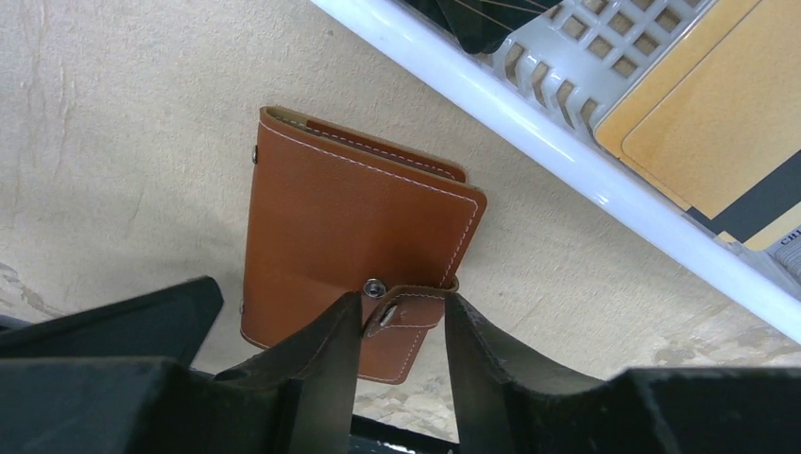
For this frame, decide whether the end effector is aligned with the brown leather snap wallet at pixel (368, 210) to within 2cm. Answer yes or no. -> No.
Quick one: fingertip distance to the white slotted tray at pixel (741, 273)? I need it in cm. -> 10.0cm.
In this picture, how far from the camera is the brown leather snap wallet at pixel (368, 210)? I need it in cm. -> 13.7cm.
